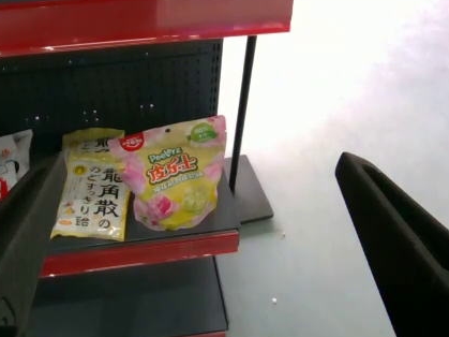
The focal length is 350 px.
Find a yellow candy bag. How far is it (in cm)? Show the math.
Position in the image: (169, 157)
Edges: (129, 187), (222, 166)
Size in the image = sqrt((222 - 129)**2 + (187 - 166)**2) = 95 px
Real size ~ 15.2 cm
Distance = focal length * real size / size in the image = 350 * 15.2 / 95 = 56.0 cm
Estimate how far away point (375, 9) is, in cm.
193.4
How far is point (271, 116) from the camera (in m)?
1.530
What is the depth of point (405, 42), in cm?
177.8
